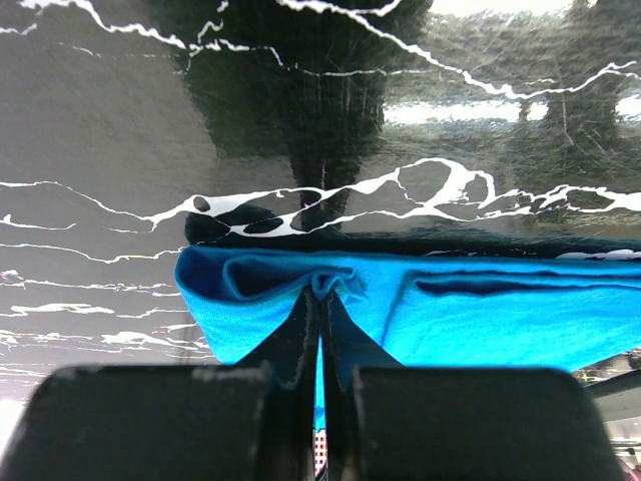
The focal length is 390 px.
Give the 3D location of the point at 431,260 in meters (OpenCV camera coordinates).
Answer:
(0.035, 0.005, 0.129)

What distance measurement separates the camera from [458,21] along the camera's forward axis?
0.064 meters

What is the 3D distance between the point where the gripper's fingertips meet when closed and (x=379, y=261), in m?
0.032

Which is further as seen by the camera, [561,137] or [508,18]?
[561,137]

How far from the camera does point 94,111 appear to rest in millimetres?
83

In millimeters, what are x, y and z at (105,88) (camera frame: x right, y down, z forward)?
(-44, -31, 77)

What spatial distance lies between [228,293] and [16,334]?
187 mm

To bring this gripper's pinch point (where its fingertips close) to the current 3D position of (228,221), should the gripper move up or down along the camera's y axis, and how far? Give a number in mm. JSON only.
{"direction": "up", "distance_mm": 26}

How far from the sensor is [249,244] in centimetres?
13.2

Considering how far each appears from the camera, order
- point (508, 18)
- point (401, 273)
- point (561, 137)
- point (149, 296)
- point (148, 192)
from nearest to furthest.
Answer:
point (508, 18)
point (561, 137)
point (148, 192)
point (401, 273)
point (149, 296)

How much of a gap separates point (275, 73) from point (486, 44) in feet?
0.125

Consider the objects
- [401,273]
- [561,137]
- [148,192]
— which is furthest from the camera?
[401,273]

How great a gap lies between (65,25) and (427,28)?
0.061 m

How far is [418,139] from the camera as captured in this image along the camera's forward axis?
0.088 m

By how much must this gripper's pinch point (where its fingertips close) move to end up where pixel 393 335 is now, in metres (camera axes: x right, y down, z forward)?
(0.035, 0.025, 0.042)

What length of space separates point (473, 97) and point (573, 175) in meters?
0.040

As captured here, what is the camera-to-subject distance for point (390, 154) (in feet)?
0.304

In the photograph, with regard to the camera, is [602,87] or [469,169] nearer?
[602,87]

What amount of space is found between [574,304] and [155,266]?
0.164 metres

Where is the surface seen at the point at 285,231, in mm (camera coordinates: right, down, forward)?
(-12, -4, 125)

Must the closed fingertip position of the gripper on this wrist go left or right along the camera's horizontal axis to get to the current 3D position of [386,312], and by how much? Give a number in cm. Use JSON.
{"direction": "right", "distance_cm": 2.8}

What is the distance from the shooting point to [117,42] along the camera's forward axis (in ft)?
0.226

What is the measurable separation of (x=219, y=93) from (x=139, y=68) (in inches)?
0.59

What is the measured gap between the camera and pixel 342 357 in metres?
0.083

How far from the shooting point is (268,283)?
14.2 centimetres

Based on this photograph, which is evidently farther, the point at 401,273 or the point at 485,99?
the point at 401,273

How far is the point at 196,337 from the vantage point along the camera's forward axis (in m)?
0.233
